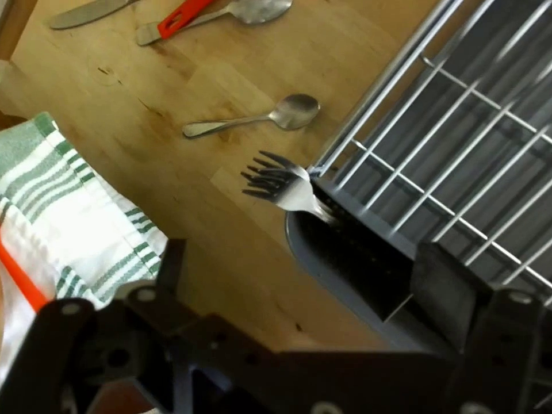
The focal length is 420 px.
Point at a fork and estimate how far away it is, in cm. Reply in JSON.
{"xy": [283, 186], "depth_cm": 28.6}
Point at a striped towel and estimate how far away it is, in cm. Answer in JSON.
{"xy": [84, 240], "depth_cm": 38.0}
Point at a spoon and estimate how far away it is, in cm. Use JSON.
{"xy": [296, 110], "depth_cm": 43.6}
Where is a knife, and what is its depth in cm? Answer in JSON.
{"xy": [63, 19], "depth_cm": 55.8}
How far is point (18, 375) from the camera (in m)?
0.085
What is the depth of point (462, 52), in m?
0.346
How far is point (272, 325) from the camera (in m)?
0.487
